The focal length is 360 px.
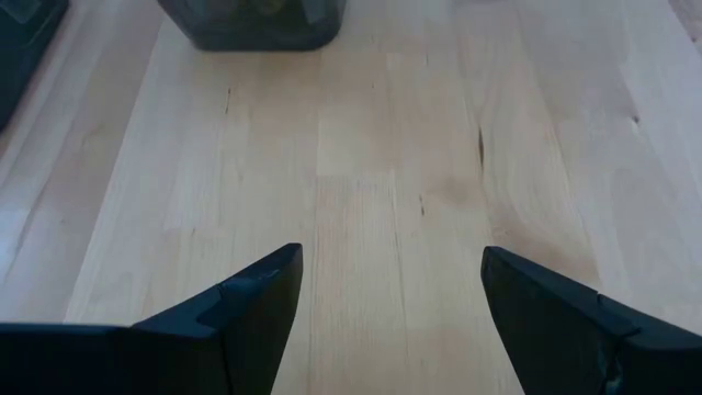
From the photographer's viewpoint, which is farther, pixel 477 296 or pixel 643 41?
pixel 643 41

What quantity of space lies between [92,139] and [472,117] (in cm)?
25.7

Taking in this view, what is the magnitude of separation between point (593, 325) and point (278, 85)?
0.757 feet

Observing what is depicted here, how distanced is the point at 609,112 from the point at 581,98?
1.7 centimetres

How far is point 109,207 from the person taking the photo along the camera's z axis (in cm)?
22.0

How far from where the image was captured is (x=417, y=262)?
18.1cm

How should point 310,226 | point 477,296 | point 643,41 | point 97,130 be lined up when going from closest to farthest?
1. point 477,296
2. point 310,226
3. point 643,41
4. point 97,130

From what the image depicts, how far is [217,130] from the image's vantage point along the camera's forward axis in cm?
23.5

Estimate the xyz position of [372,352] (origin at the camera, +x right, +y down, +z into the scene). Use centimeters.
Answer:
(0.9, 7.0, 16.6)

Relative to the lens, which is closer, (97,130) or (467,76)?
(467,76)

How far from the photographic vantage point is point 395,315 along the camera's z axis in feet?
0.563

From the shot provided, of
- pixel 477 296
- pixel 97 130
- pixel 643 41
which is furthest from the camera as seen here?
pixel 97 130

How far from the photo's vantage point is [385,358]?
16.4 centimetres

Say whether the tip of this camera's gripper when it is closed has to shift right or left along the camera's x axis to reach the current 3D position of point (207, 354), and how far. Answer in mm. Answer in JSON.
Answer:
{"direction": "left", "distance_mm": 33}

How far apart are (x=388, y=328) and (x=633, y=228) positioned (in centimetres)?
13.1

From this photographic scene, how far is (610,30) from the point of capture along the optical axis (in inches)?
9.04

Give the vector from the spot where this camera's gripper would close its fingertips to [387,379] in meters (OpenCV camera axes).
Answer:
(0.005, 0.061, 0.051)

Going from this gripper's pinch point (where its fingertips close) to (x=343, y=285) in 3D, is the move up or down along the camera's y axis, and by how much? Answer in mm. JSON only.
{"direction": "down", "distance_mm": 23}

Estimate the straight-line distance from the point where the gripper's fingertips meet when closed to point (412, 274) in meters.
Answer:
0.074

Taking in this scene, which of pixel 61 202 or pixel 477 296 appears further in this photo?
pixel 61 202

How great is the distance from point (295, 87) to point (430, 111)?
0.305 feet

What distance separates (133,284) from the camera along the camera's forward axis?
0.195 m

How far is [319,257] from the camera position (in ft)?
0.619

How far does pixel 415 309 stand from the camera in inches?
6.75

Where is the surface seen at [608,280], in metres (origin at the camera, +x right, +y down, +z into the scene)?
(0.120, 0.037, 0.166)

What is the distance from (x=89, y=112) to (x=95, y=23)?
0.345ft

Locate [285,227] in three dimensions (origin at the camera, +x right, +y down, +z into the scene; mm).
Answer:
(-38, 14, 198)
